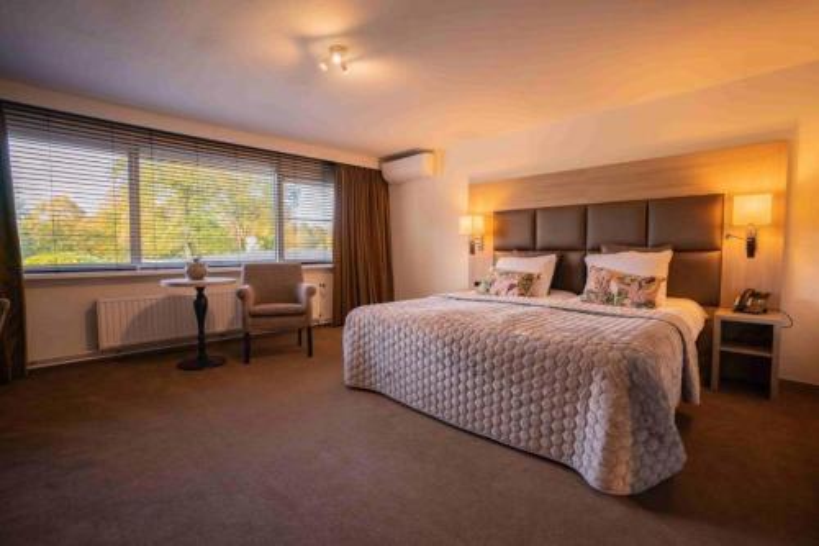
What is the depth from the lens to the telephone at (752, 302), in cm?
278.1
